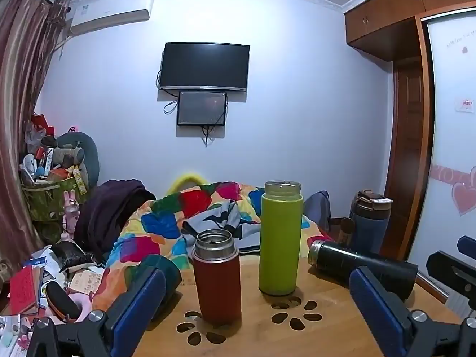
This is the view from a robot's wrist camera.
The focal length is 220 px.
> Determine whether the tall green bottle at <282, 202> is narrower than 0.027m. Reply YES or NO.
NO
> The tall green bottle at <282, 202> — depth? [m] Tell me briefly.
Looks like 0.302m.
